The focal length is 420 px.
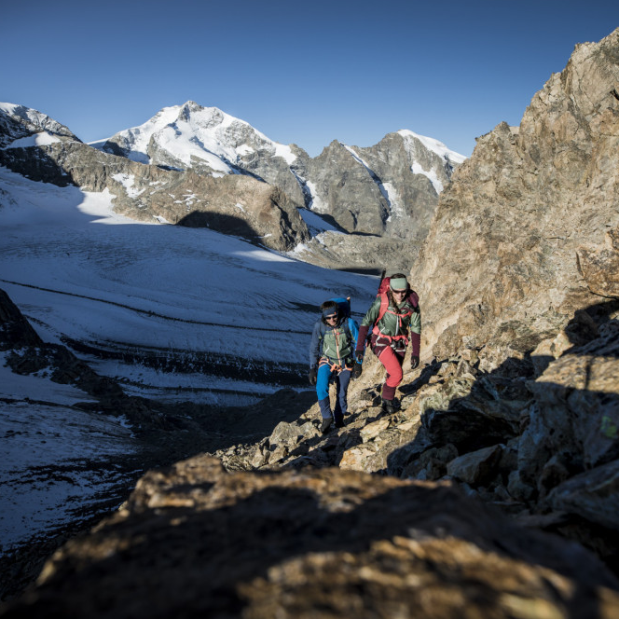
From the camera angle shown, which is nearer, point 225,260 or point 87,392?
point 87,392

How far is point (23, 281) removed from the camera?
4821 centimetres

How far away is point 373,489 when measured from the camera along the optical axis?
2.40 m

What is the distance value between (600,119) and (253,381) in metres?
26.7

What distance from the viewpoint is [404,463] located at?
522cm

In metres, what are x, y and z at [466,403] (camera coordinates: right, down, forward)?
(1.87, 1.12, 5.08)

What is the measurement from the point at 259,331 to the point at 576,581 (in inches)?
1649

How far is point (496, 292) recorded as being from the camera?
11312 millimetres

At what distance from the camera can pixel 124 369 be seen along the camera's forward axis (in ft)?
102

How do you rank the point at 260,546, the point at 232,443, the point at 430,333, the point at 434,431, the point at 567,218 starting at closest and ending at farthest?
the point at 260,546
the point at 434,431
the point at 567,218
the point at 430,333
the point at 232,443

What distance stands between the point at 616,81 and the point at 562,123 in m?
1.72

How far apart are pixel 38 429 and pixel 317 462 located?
13.4 m

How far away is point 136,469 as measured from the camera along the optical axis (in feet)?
44.9

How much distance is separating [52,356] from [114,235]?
49.4 meters

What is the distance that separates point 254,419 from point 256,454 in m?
13.5

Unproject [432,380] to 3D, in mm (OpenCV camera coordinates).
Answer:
(2296, 1337, 7978)

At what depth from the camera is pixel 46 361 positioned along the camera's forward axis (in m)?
23.3

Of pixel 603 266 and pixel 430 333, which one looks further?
pixel 430 333

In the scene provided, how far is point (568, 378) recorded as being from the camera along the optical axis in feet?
10.8

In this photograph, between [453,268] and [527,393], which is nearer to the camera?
[527,393]

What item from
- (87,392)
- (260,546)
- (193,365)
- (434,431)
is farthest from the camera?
(193,365)

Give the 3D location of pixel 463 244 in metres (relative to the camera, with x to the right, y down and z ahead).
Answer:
(5.32, -2.23, 14.67)

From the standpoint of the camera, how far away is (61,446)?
1442 cm
